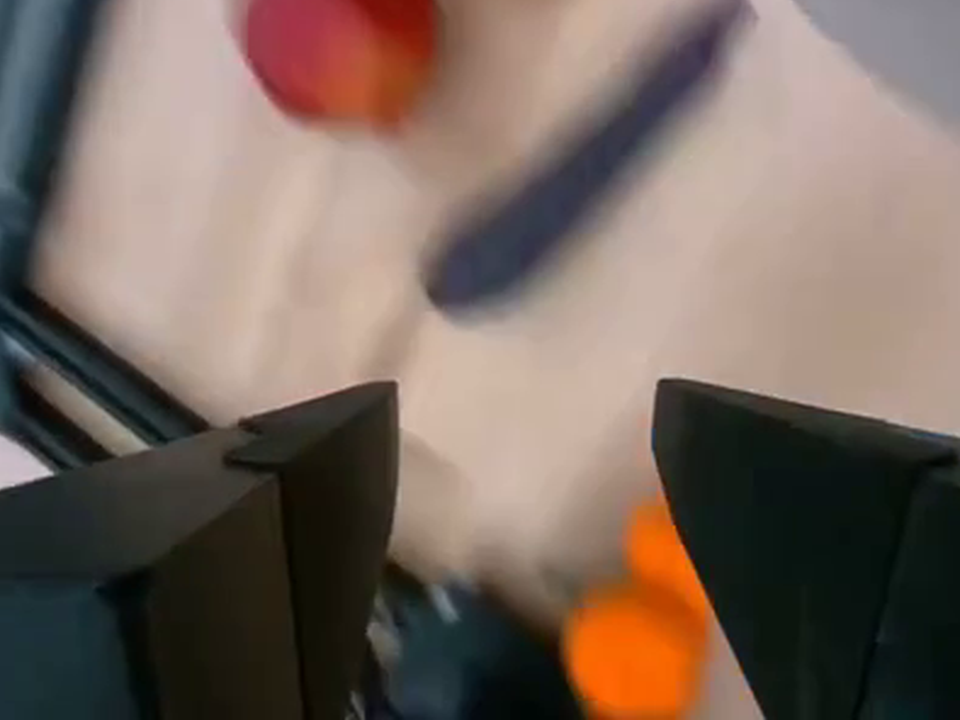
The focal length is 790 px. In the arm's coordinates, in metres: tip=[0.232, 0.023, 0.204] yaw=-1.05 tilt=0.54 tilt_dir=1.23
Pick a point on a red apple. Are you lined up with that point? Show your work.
Red apple: pixel (336, 37)
Going straight down, the gripper lands at: (523, 429)
Offset right in the picture: about -0.129 m
Offset up in the picture: about 0.135 m
Picture right, in the arm's axes = (cos(yaw), sin(yaw)) = (cos(-1.05), sin(-1.05)) = (0.498, -0.867)
Picture up, in the arm's axes = (-sin(yaw), cos(yaw)) = (0.867, 0.498)
Move = offset right * picture right + offset up * picture up = -0.129 * (0.498, -0.867) + 0.135 * (0.867, 0.498) = (0.053, 0.179) m
Goal = tip + move = (0.232, 0.023) + (0.053, 0.179) = (0.285, 0.202) m
Length of the move = sqrt(0.053^2 + 0.179^2) = 0.187 m
Lined up (within 0.02 m)? 0.187 >= 0.02, so no
